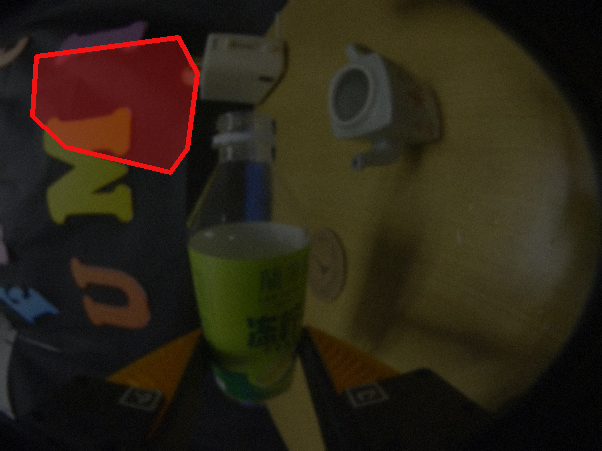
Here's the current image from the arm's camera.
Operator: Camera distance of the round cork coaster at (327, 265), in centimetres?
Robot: 28.1
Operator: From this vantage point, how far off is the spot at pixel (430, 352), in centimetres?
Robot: 13.8
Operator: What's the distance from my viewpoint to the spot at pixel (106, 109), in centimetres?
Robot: 40.5
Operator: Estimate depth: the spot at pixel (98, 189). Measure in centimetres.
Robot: 45.7
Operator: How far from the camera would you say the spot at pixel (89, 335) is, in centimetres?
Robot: 52.6
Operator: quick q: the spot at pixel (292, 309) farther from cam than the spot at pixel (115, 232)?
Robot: No
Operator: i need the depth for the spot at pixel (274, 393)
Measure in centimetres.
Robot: 11.0
